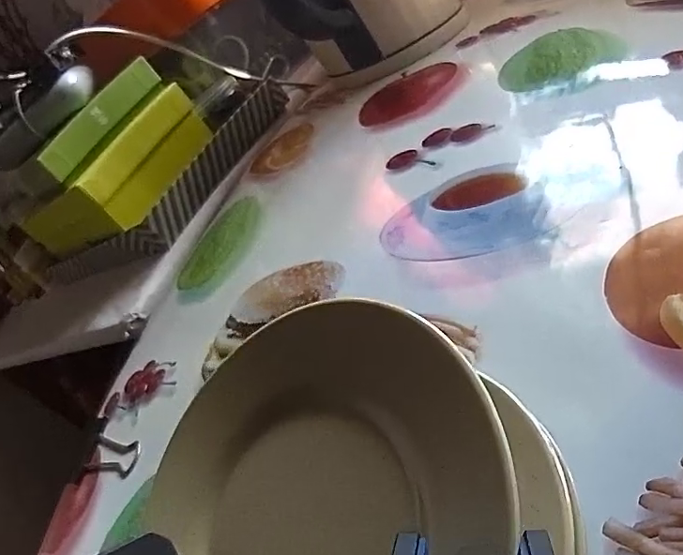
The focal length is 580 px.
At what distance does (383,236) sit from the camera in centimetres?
29.8

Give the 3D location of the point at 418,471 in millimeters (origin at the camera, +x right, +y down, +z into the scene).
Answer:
(18, 47, 133)

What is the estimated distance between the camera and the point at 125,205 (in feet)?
1.712

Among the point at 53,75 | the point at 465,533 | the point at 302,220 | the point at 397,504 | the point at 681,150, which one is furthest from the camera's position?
the point at 53,75

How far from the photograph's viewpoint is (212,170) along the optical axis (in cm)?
54.2

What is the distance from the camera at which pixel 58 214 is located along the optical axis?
0.573 meters

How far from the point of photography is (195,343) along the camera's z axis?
0.350 metres

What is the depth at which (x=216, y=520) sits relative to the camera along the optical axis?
17.8 centimetres

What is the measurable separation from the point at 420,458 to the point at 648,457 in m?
0.067

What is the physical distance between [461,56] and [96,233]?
386 millimetres

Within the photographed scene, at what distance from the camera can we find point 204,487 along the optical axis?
0.610 ft

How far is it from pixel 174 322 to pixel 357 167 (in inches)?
6.29

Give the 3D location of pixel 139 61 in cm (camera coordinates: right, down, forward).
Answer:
(-21.3, -22.7, 54.1)

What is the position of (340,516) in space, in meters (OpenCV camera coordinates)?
(-0.002, 0.063, 0.145)

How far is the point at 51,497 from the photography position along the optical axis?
986mm

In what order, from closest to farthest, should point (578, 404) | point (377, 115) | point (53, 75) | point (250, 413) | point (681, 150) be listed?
point (578, 404)
point (250, 413)
point (681, 150)
point (377, 115)
point (53, 75)

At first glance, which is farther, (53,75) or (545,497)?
(53,75)

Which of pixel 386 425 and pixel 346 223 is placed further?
pixel 346 223

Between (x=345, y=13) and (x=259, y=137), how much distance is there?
18.2cm

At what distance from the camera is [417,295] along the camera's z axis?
0.818ft

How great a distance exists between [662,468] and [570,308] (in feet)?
0.238

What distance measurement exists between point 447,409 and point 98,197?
1.510ft

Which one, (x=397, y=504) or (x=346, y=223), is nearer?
(x=397, y=504)
